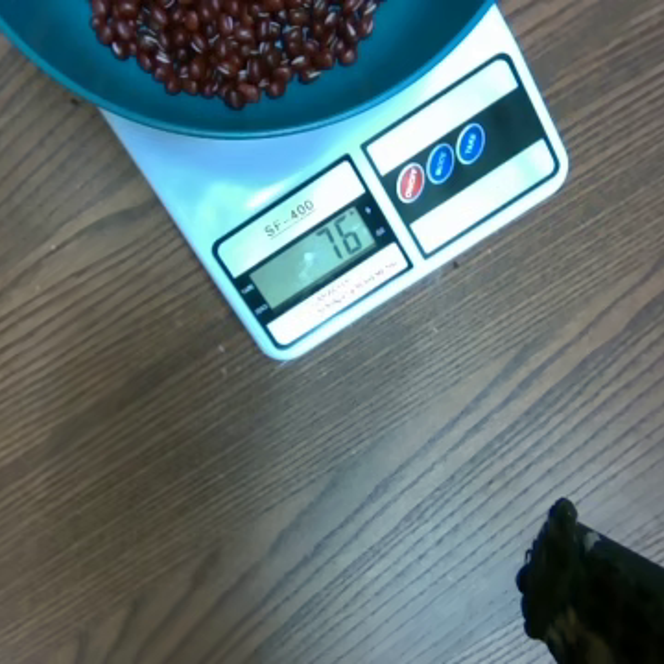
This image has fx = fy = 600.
<question>Determine the displacement, expressed in the gripper frame, that brings the fingertips to the scale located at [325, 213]. Measure in cm. Format: JSON Positive means right and up and forward.</question>
<answer>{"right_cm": 2.9, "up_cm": 0.8, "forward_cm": 17.5}</answer>
<question>In camera terms, does the TCP go up or down to point at the blue bowl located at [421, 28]? Format: JSON</question>
<answer>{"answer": "up"}</answer>
<question>I need to center on the blue bowl. Shift left or right? Format: JSON</question>
<answer>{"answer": "right"}</answer>
